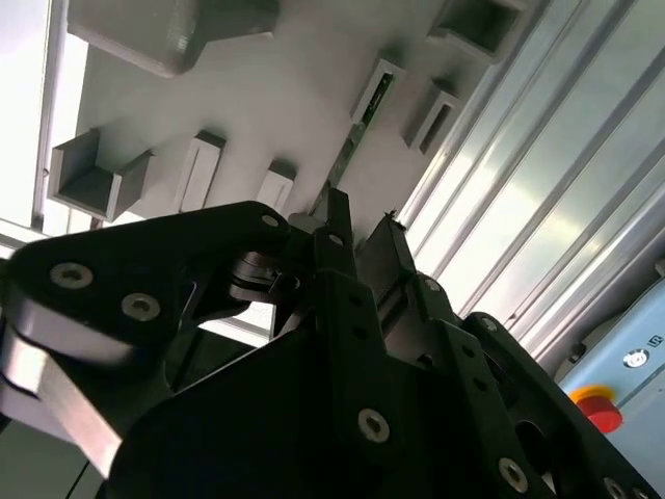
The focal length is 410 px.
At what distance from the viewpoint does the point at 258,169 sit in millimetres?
260

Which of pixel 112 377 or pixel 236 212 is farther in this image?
pixel 236 212

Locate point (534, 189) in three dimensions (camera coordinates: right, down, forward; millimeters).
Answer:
(135, -38, 272)

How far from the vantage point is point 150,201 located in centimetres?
27.4

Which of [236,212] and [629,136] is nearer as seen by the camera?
[236,212]

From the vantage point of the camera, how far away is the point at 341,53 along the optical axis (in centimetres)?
22.6

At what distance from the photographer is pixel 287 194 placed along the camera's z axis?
25.8 centimetres

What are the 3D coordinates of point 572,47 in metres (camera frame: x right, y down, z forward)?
(0.135, -0.112, 0.229)

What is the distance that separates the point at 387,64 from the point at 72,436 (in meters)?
0.200

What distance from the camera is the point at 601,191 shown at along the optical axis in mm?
271

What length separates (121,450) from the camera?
5.3 cm

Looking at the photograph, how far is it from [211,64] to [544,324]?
1.006 feet

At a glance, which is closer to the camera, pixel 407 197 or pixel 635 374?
pixel 407 197

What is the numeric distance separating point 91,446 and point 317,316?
0.045 metres

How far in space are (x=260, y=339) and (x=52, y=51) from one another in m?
0.242

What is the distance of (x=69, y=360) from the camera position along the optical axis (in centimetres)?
6.5

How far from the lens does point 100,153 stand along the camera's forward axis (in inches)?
10.22
